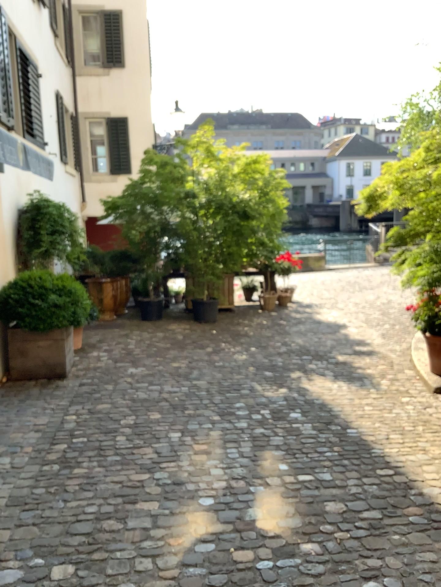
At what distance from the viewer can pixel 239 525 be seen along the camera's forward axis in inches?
99.7

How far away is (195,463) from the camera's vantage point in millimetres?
3236

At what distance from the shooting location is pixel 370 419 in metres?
4.01

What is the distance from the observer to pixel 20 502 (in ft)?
9.11

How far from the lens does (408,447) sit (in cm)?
349

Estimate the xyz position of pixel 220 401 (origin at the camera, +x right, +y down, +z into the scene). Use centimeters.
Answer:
(-1, 99, 447)

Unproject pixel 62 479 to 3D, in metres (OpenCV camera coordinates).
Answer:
(-0.97, 1.14, 3.02)

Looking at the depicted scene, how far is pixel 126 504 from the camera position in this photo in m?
2.73

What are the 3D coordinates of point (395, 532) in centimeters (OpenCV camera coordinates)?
(87, 120, 248)

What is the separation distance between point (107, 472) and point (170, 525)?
723mm

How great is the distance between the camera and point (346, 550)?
2.33 meters

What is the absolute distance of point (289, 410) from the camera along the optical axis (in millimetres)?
4227

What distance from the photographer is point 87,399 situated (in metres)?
4.50

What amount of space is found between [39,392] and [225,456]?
2219 millimetres

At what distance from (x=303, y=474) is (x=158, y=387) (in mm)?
2128
